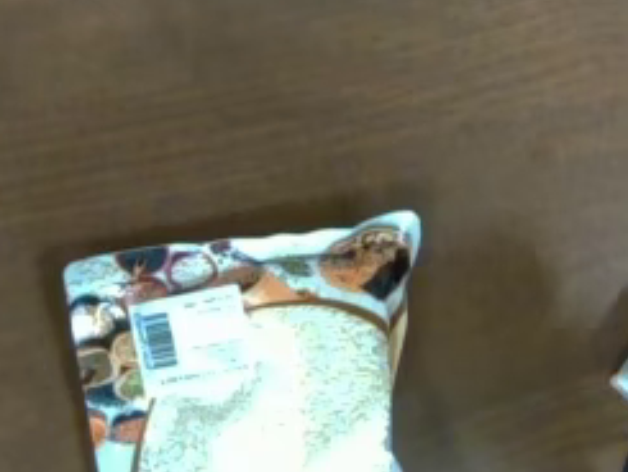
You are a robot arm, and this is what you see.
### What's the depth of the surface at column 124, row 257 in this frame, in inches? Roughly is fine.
14

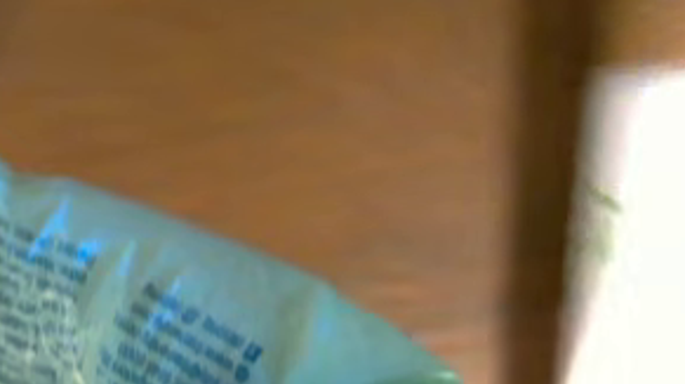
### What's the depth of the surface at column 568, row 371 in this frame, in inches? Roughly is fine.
10

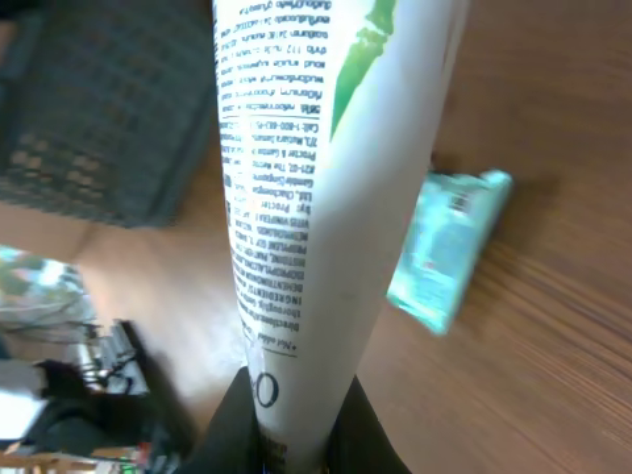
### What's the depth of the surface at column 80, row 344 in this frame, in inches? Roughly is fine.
98

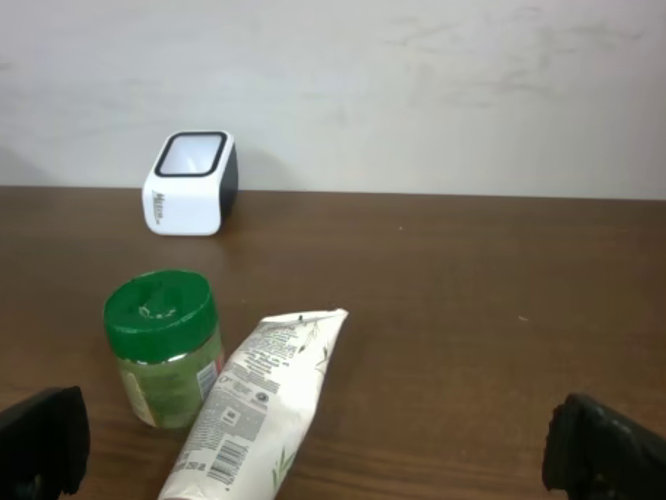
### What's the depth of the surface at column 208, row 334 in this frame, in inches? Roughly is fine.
11

